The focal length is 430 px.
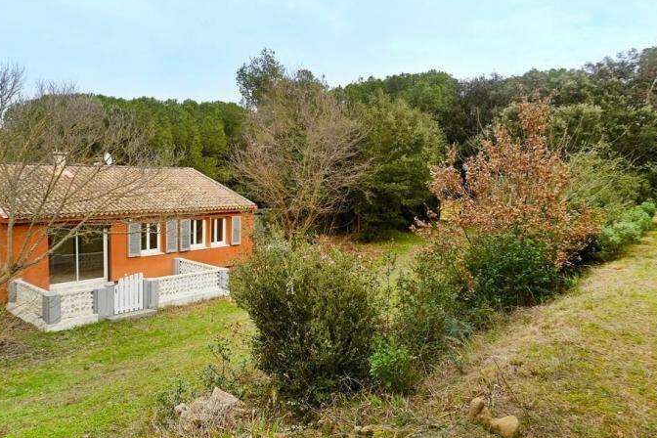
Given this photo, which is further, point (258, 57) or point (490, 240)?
point (258, 57)

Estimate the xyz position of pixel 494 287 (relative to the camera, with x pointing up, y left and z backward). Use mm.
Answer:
(-1162, -2671, -7963)

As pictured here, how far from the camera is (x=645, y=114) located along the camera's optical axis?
77.3ft

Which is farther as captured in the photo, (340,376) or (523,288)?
(523,288)

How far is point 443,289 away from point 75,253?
41.7 ft

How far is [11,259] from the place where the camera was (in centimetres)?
910

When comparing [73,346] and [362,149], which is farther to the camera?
[362,149]

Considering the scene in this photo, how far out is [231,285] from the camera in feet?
18.2

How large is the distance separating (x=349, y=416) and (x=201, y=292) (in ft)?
35.5

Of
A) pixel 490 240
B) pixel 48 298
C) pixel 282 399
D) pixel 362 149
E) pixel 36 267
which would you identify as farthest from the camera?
pixel 362 149

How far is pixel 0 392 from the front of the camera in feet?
22.8

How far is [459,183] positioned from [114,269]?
1154cm

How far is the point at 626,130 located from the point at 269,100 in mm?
18594

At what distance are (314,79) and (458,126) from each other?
10160 mm

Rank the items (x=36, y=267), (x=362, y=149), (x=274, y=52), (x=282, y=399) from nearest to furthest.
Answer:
(x=282, y=399)
(x=36, y=267)
(x=362, y=149)
(x=274, y=52)

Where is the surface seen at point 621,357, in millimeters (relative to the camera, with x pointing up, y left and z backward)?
(-1558, -3189, -5591)

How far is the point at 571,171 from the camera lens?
11.8 metres

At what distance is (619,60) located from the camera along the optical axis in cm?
3551

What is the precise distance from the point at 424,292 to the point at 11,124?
10.1 metres

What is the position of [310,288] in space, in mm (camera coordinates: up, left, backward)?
(-796, 270, -4949)

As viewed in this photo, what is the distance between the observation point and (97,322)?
11119 millimetres

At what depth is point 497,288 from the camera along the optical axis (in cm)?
801

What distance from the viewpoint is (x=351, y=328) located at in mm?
5089
